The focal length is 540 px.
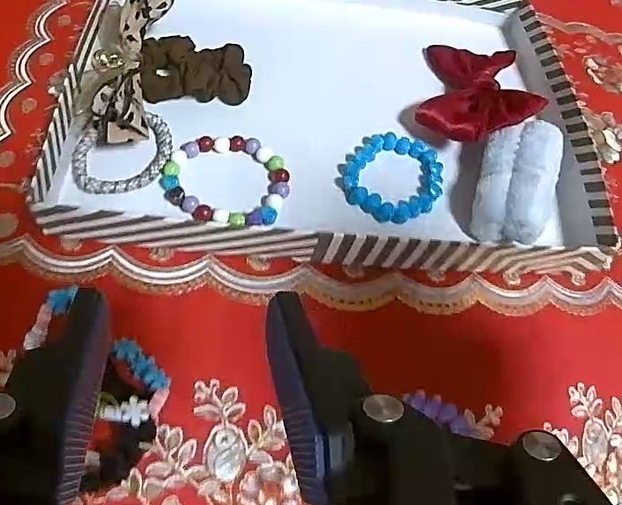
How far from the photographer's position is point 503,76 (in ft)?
1.26

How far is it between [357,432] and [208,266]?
210 millimetres

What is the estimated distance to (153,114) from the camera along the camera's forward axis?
1.017 ft

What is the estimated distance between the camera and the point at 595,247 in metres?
0.30

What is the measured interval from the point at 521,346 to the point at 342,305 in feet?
0.35

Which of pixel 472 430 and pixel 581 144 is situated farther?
pixel 581 144

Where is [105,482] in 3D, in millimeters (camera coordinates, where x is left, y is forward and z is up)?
(87, 220, -108)

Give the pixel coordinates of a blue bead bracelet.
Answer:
(391,178)

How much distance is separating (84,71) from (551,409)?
1.121 feet

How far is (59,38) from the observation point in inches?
13.46

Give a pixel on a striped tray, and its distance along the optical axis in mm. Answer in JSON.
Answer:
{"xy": [305, 251], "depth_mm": 273}

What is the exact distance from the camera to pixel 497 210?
0.961 ft

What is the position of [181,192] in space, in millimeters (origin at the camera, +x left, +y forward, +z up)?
(71, 289, 33)

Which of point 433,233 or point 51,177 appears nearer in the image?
point 51,177

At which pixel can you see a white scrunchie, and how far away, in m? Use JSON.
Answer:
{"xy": [512, 180], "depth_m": 0.294}

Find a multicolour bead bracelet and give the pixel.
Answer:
(224,180)

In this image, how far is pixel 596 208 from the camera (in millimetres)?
305

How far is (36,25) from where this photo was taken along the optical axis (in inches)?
13.61

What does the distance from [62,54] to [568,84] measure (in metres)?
0.36

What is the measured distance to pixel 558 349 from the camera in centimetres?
29.3

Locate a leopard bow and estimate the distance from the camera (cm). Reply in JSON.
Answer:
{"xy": [125, 62], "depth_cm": 31.1}

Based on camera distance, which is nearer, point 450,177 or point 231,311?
point 231,311

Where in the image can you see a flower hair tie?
[134,400]
